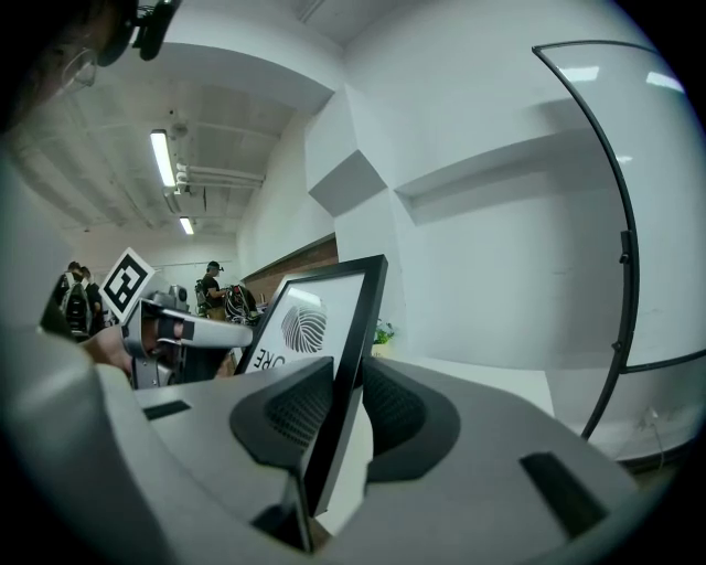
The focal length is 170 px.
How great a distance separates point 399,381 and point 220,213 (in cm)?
515.4

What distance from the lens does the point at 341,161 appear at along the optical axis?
0.648 m

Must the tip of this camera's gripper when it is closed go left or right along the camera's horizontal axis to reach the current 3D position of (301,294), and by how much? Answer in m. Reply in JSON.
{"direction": "left", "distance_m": 0.045}

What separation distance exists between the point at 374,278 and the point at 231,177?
3074 millimetres

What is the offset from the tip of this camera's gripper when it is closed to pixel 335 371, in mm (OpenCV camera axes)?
(-5, 14, 4)

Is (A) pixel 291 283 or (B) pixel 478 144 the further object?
(B) pixel 478 144

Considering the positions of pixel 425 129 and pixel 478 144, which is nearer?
pixel 478 144

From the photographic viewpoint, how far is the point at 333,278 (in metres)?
0.153

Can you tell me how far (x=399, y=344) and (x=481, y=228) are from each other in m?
0.605

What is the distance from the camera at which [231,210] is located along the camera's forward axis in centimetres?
349.8

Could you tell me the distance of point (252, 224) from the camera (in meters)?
2.948

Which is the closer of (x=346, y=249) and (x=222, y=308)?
(x=346, y=249)

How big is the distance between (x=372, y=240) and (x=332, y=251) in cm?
64.3

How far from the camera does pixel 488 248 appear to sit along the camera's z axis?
0.569 m

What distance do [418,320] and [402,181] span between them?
0.631 meters

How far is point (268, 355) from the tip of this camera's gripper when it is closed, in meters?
0.083

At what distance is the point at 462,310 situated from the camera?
0.665 metres

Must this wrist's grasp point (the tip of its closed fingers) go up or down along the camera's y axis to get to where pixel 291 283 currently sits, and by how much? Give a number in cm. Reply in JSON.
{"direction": "up", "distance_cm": 4.7}

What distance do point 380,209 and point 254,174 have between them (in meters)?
2.650

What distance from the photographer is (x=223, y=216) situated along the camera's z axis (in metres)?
3.685

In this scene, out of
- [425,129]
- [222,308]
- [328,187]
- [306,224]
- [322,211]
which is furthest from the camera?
[222,308]

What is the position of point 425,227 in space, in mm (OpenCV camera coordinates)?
(352, -244, 763)

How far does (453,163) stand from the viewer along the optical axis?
493mm

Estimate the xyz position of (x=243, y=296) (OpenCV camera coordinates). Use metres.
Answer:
(-1.118, 0.189, 1.521)

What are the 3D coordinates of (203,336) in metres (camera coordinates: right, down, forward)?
(-0.144, 0.056, 0.125)

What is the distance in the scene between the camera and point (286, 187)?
5.512ft

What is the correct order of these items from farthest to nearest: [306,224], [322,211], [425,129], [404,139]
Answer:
[306,224] → [322,211] → [404,139] → [425,129]
